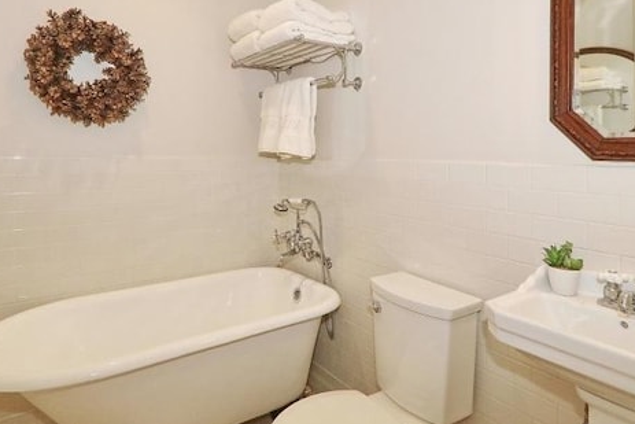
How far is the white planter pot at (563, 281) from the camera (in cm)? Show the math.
Endpoints: (546, 274), (580, 274)
True size ~ 9.8 cm
Apparent size = 580 - 546 = 34 px
Focal length ~ 430 px
Depth = focal length * true size / apparent size = 430 * 9.8 / 34 = 123.9 cm
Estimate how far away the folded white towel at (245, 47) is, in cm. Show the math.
Endpoints: (229, 51), (260, 35)
True size ~ 18.1 cm
Apparent size = sqrt((260 - 229)**2 + (51 - 35)**2) = 35 px
Depth = focal length * true size / apparent size = 430 * 18.1 / 35 = 222.4 cm
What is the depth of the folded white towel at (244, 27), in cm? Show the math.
Endpoints: (226, 32), (262, 12)
True size ~ 21.7 cm
Apparent size = sqrt((262 - 226)**2 + (32 - 12)**2) = 41 px
Depth = focal length * true size / apparent size = 430 * 21.7 / 41 = 227.6 cm
